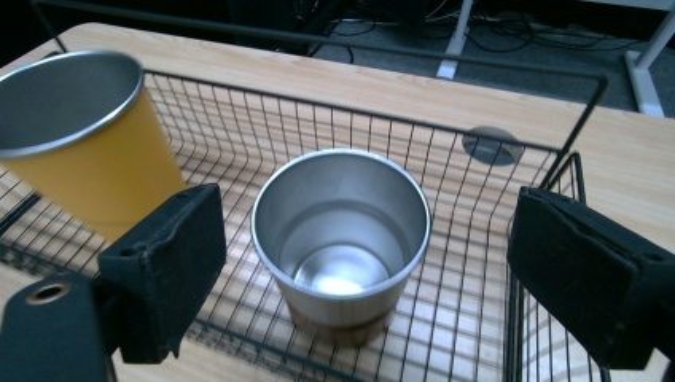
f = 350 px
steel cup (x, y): (341, 231)
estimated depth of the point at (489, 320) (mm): 204
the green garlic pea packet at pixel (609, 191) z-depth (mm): not found
